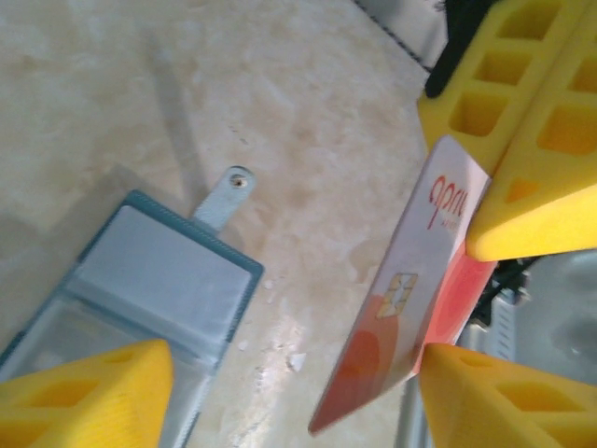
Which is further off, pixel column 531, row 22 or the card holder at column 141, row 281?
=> the card holder at column 141, row 281
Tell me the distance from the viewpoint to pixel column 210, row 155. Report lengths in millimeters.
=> 284 millimeters
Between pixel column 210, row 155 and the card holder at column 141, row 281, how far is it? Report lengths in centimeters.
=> 11.4 centimeters
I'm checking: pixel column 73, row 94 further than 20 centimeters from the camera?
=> yep
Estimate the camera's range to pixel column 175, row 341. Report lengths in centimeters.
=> 21.4 centimeters
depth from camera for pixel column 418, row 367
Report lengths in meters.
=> 0.095 meters
